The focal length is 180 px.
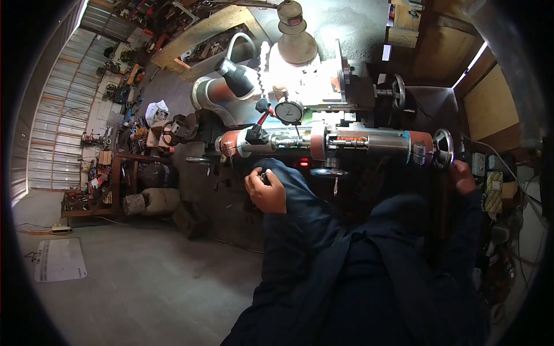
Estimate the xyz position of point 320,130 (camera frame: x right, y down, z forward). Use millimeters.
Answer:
(86, -104, 388)

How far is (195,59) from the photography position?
168.6 cm

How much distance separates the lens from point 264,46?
1.048 ft

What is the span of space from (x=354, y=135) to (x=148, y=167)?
72.43 inches

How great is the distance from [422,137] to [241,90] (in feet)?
1.428

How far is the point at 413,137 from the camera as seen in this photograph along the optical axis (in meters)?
0.303

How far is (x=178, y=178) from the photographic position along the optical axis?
5.274 ft

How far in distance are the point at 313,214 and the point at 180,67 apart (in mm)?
981

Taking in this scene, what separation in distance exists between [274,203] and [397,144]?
33.8 centimetres

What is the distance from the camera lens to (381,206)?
530 millimetres

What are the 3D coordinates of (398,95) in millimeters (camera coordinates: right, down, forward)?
(355, -248, 414)

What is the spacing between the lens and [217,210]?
4.546 ft

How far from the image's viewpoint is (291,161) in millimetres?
775

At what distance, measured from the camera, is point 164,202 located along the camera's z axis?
1.420m

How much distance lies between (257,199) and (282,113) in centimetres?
23.1

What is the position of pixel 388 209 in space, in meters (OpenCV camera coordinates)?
(0.352, 0.107, 0.508)

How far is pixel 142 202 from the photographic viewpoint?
48.09 inches
